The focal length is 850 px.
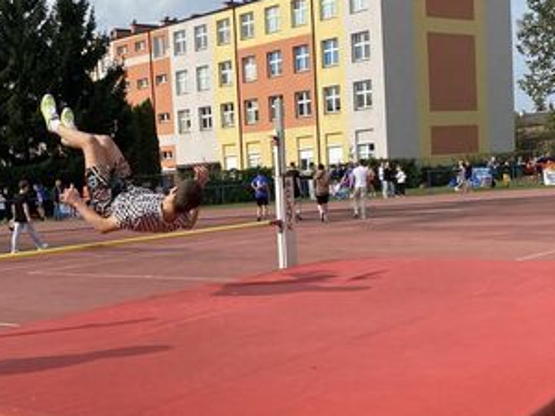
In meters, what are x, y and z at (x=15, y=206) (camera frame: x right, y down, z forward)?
(-5.69, -0.05, 18.08)

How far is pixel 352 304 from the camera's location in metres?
5.23

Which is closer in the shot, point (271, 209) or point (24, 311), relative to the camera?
point (24, 311)

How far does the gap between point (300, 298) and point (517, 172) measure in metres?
45.8

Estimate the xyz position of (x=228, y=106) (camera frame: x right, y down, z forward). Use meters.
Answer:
(-3.39, -6.88, 58.27)

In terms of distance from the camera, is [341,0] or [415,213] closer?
[415,213]

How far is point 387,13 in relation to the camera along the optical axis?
161ft

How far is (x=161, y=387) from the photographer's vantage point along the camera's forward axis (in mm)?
3242

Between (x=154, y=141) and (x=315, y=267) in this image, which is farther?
(x=154, y=141)

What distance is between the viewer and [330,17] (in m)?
51.7

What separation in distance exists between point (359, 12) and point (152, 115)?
15407mm

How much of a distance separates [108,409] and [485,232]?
1622 cm

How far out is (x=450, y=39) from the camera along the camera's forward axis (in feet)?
172

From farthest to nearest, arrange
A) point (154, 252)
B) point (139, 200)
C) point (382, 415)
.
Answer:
point (154, 252) > point (139, 200) > point (382, 415)

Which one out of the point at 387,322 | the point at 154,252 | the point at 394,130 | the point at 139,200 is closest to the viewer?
the point at 387,322

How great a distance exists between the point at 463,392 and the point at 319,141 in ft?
165

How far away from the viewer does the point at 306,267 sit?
7374mm

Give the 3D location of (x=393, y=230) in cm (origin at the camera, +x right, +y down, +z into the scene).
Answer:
(267, 53, 2045)

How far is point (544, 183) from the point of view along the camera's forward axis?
43.2m

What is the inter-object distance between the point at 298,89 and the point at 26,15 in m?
18.6

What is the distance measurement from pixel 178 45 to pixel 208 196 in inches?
815

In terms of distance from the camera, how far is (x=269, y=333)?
4.42 m

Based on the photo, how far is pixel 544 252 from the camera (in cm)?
1366
